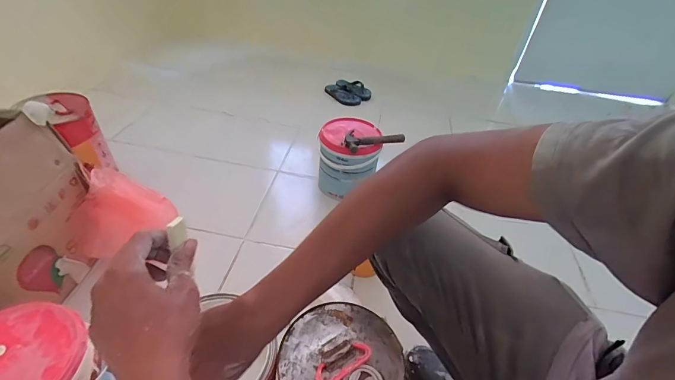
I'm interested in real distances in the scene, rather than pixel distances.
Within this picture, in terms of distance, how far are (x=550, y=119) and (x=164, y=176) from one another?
1.98 meters

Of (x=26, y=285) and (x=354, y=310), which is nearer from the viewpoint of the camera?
(x=354, y=310)

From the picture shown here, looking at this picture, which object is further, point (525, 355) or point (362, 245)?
point (525, 355)

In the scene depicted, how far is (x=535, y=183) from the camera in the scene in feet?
0.88

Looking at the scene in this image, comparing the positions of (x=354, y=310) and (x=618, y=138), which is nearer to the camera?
(x=618, y=138)

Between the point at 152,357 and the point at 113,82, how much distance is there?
1.48 meters

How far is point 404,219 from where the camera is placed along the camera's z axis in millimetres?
367

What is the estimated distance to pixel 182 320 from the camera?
273 millimetres

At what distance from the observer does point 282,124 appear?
1621 millimetres

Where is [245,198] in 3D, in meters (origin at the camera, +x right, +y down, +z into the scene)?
(-0.320, 0.030, 1.191)

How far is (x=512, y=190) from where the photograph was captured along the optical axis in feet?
0.94

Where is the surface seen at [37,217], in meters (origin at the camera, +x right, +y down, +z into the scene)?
(-0.557, 0.050, 0.633)

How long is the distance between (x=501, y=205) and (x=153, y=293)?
0.985 ft

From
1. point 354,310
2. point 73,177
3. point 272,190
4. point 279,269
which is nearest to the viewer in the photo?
point 279,269

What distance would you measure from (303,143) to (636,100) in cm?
172.5

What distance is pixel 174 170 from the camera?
1.16 meters

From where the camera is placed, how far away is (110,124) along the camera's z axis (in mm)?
1378

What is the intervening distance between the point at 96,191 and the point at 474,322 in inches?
28.93

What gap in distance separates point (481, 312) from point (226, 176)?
3.092 ft

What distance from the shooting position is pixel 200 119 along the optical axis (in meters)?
1.56

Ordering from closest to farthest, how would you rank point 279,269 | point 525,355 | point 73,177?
point 279,269, point 525,355, point 73,177

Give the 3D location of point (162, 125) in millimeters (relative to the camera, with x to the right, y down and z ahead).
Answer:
(-765, -281, 1491)

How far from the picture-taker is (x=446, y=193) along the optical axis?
13.56 inches
